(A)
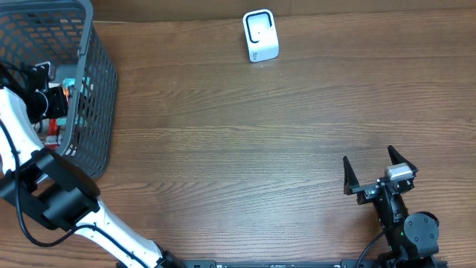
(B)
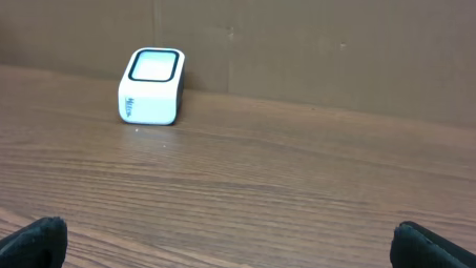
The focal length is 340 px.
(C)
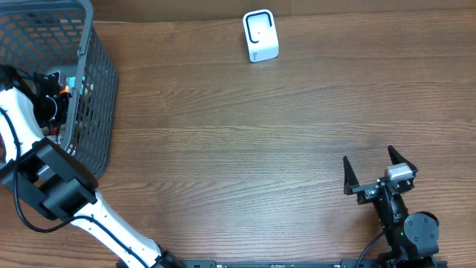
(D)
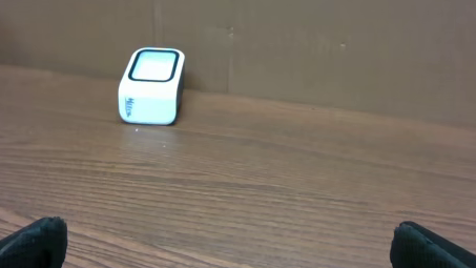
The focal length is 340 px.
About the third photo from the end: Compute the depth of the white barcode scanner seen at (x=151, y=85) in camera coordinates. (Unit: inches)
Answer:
20.2 in
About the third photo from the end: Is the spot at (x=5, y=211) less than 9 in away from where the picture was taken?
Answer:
No
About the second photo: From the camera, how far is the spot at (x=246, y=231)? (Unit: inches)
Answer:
13.7 in
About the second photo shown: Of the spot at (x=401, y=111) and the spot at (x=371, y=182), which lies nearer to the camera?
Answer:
The spot at (x=371, y=182)
